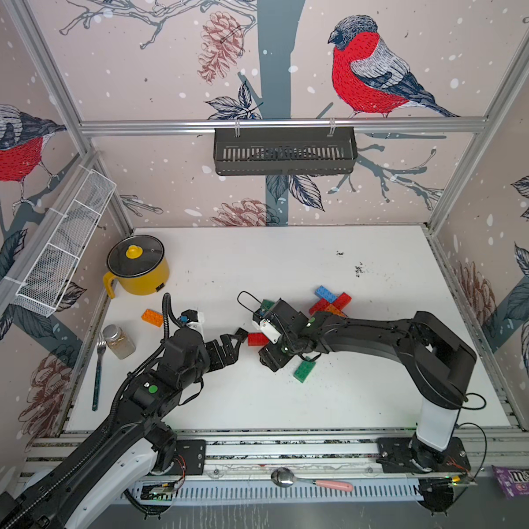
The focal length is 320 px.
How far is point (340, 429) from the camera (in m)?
0.813
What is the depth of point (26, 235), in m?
0.772
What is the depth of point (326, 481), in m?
0.714
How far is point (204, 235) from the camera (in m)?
1.230
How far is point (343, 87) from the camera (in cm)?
89.6
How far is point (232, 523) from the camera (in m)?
0.672
